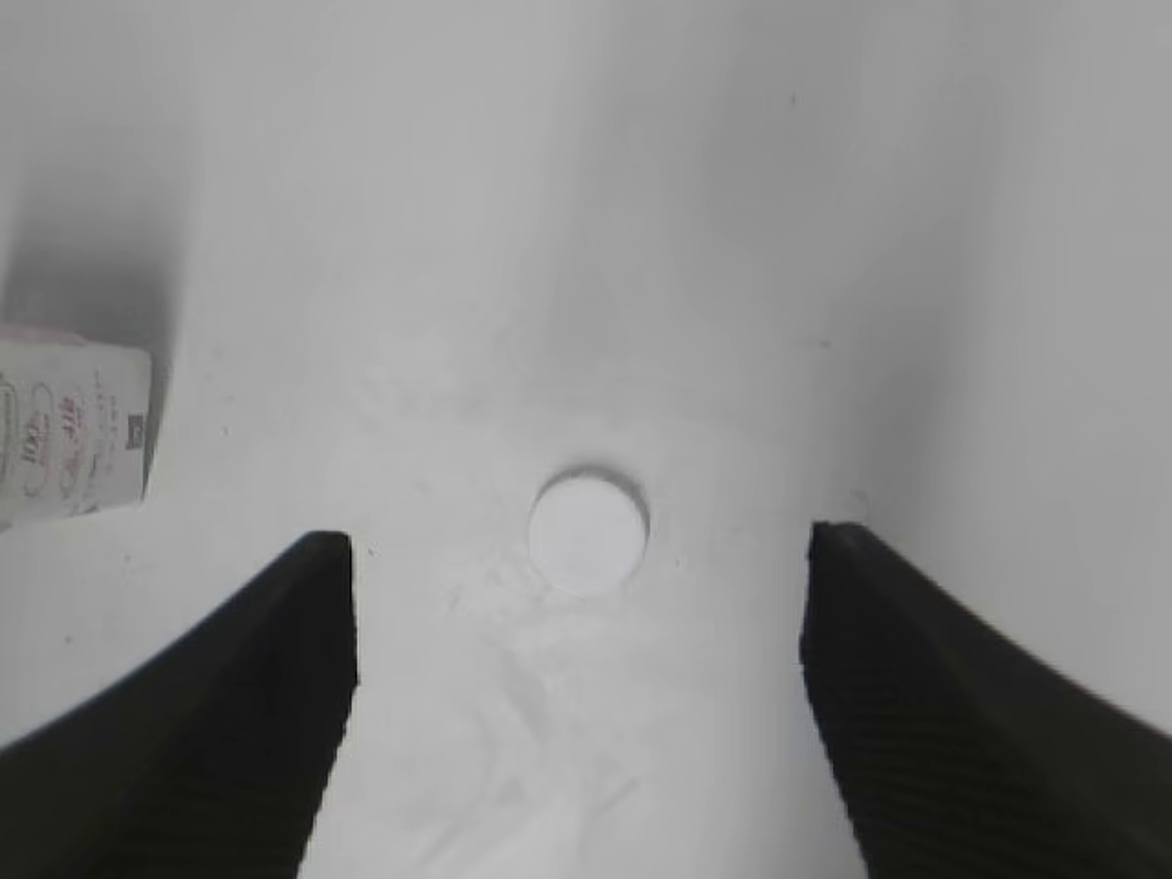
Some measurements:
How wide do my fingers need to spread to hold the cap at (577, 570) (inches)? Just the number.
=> 1.6
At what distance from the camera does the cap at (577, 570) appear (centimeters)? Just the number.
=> 29.6
